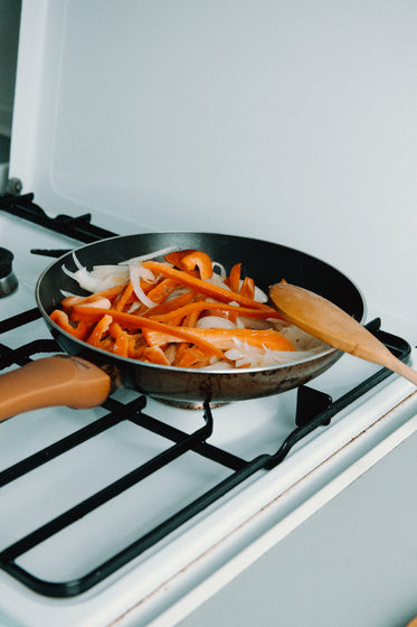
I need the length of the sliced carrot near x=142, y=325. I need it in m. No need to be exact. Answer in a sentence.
Measured end to end, the sliced carrot near x=142, y=325 is approximately 0.13 m.
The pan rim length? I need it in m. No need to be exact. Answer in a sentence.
Measured along its longest side, the pan rim is about 0.24 m.
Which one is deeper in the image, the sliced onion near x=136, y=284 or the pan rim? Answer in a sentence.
Of the pair the pan rim and the sliced onion near x=136, y=284, the one farther out is the sliced onion.
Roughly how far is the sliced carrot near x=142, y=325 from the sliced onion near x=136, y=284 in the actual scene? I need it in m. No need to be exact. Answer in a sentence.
The Euclidean distance from the sliced carrot near x=142, y=325 to the sliced onion near x=136, y=284 measures 0.07 m.
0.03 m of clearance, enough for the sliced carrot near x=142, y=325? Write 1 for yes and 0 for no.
1
